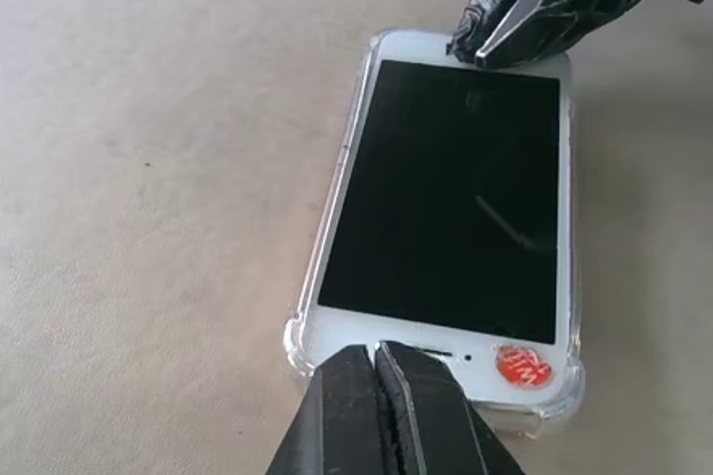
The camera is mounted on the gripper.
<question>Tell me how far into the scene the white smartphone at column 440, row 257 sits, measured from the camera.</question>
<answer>I'd say 15.1 cm.</answer>
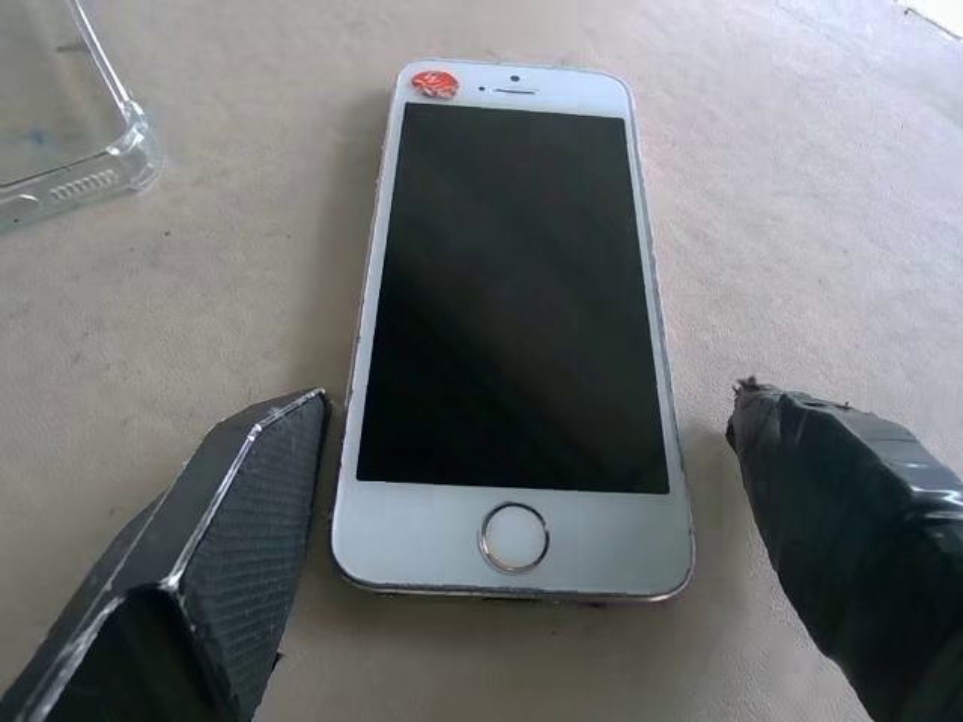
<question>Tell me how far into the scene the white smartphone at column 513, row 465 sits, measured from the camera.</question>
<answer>I'd say 9.3 cm.</answer>
